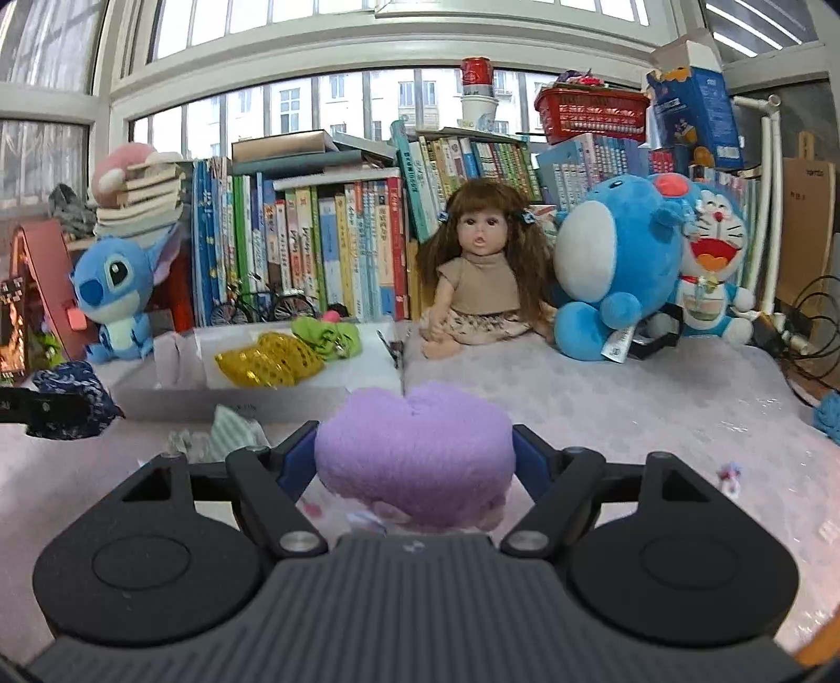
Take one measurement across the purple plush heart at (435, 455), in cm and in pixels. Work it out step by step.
Actual size: about 6.8 cm
Edges: (315, 453), (515, 457)
Size in pixels = sqrt((515 - 315)^2 + (457 - 453)^2) = 200 px
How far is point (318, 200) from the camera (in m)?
0.600
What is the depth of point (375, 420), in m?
0.131
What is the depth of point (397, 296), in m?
0.613
